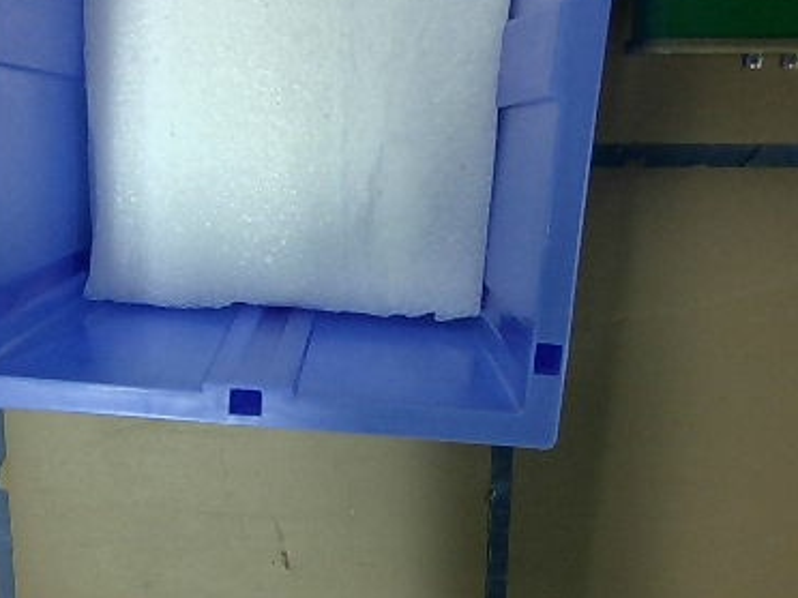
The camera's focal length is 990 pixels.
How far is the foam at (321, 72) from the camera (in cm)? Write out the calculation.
Real size ≈ 15.9 cm
Opposite edges: (89, 69), (497, 75)
Size in pixels = √((497 − 89)² + (75 − 69)²) = 408 px
Depth = focal length × real size ÷ size in pixels = 990 × 15.9 ÷ 408 = 38.6 cm
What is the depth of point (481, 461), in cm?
46.5
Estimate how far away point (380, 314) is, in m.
0.412
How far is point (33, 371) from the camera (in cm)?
32.5
